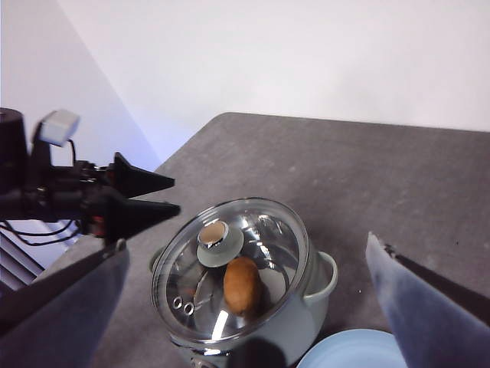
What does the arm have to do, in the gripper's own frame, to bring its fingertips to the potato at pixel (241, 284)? Left by 1.3cm / down by 23.7cm / forward by 28.5cm.
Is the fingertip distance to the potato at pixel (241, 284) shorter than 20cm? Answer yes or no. No.
